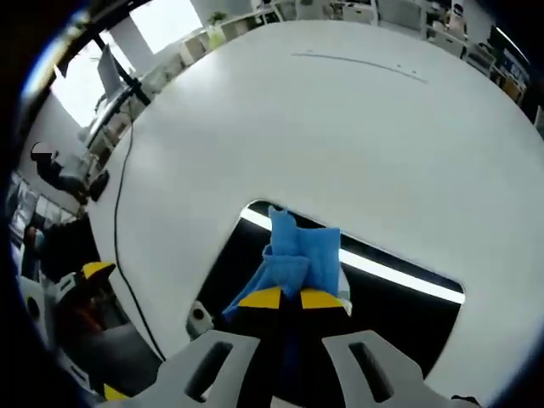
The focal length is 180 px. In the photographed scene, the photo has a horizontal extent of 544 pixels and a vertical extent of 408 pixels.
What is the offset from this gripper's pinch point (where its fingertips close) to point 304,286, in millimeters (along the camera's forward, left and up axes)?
(-23, -3, 6)

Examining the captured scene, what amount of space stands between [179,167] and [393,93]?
1.110 feet

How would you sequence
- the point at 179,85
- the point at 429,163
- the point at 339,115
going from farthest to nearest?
the point at 179,85 → the point at 339,115 → the point at 429,163

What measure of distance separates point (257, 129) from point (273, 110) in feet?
0.135

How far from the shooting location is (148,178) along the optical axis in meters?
0.235

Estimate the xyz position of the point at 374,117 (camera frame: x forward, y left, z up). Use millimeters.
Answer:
(182, -116, 113)

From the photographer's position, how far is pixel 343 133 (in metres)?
0.181

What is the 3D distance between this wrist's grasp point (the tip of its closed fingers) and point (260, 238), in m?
0.048

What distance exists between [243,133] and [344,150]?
12.7cm

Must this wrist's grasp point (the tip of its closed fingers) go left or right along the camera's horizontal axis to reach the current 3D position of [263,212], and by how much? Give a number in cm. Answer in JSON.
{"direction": "left", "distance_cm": 2.7}

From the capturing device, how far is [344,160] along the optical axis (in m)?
0.168

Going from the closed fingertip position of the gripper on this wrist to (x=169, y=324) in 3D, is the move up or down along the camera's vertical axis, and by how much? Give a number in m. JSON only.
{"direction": "down", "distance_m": 0.076}

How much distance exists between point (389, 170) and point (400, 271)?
9.8 cm

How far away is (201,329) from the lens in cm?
13.1

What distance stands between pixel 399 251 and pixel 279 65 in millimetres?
377

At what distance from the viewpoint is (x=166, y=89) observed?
1.392 feet

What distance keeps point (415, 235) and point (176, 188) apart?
0.900 feet

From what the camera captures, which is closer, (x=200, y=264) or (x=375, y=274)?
(x=375, y=274)

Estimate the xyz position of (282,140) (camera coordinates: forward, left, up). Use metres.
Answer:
(0.194, -0.001, 0.077)

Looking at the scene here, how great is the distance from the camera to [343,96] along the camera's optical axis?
8.14 inches

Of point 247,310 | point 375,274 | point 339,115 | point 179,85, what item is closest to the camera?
point 247,310

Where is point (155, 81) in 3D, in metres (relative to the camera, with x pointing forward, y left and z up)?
(2.277, 2.566, 2.599)

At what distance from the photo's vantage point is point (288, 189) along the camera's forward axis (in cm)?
16.9

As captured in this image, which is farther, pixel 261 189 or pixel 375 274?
pixel 261 189

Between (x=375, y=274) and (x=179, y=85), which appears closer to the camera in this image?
(x=375, y=274)

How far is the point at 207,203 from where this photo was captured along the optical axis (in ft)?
0.606

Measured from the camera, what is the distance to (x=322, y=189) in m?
0.162
